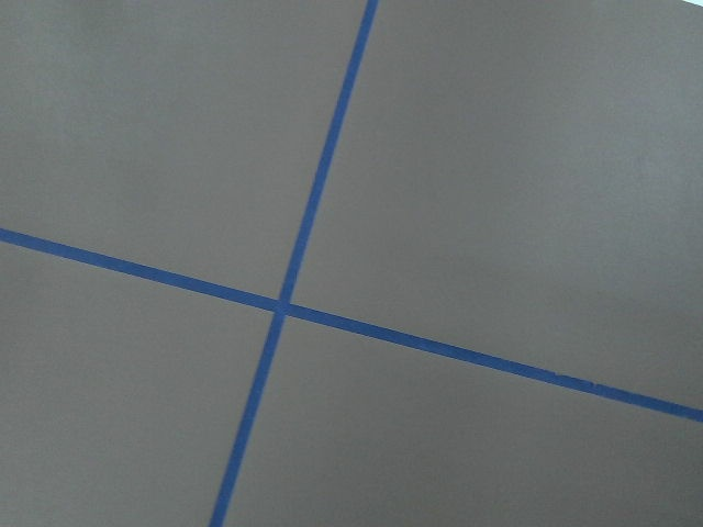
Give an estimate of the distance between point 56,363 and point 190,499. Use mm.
approximately 145 millimeters
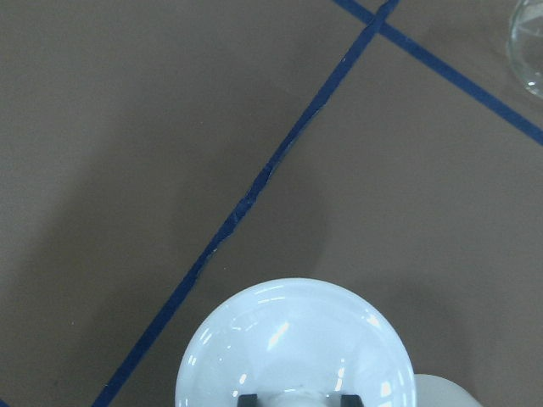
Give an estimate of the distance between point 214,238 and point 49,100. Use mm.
approximately 163 millimeters
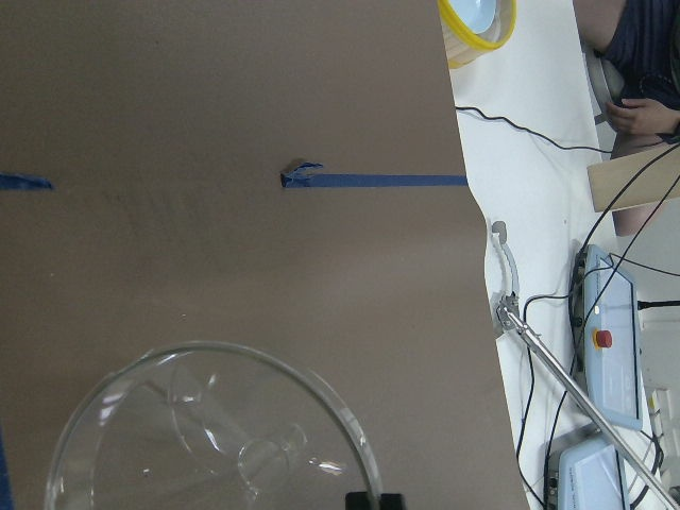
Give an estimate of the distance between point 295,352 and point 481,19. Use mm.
approximately 552 millimeters
